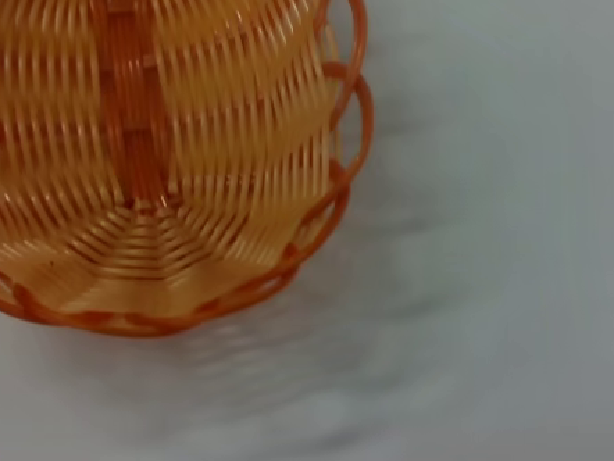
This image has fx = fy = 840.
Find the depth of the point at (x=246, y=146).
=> 23.8cm
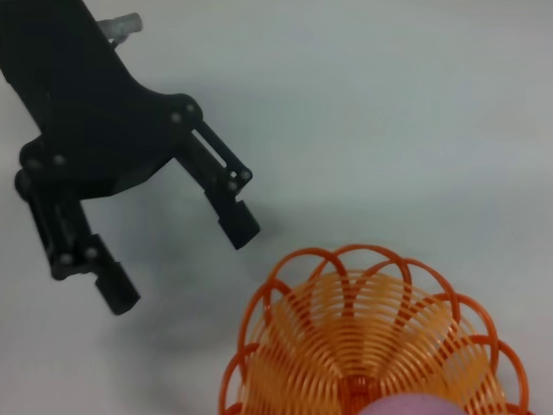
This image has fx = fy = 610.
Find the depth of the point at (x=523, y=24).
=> 50.7cm
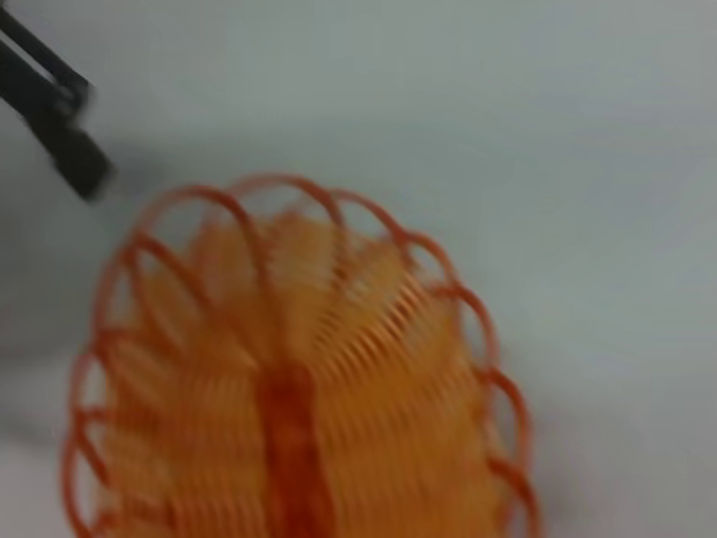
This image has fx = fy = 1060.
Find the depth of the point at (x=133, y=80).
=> 43.8cm
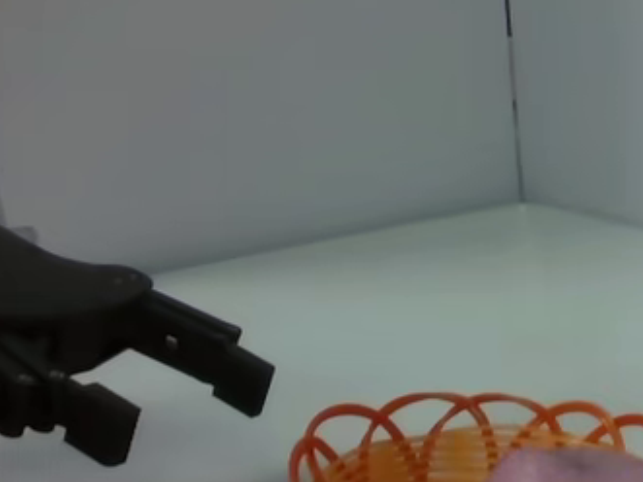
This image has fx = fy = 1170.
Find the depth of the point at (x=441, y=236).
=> 85.9cm
